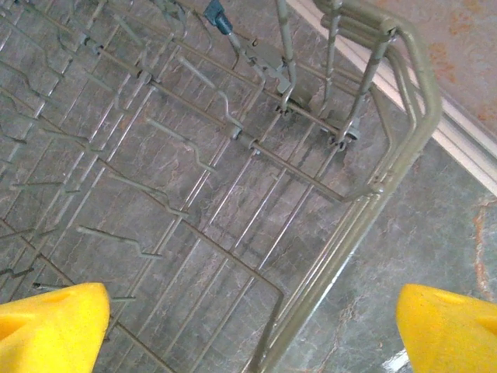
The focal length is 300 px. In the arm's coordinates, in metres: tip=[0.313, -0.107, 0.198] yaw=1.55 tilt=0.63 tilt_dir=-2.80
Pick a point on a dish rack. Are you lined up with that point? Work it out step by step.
Dish rack: at (173, 144)
Spot straight below the gripper: (303, 248)
Error right in the image ≈ -0.128 m
Error up in the image ≈ 0.102 m
Image right, in the arm's axes = (cos(yaw), sin(yaw)) = (cos(1.55), sin(1.55)) = (0.021, 1.000)
Image up, in the arm's axes = (-sin(yaw), cos(yaw)) = (-1.000, 0.021)
Move = error right * image right + error up * image up = -0.128 * (0.021, 1.000) + 0.102 * (-1.000, 0.021) = (-0.105, -0.126) m
Goal = tip + move = (0.313, -0.107) + (-0.105, -0.126) = (0.208, -0.233) m
Length of the move = sqrt((-0.105)^2 + (-0.126)^2) = 0.164 m
Lined up (within 0.02 m)? 0.164 >= 0.02, so no
